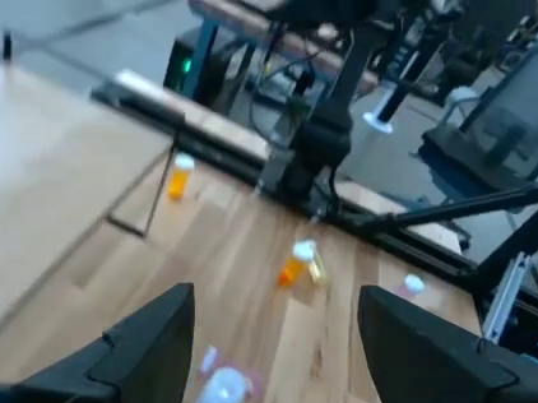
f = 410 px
1. Euclidean distance, fingertips → the white bottle near x=223, y=394 in centimeters?
27.4
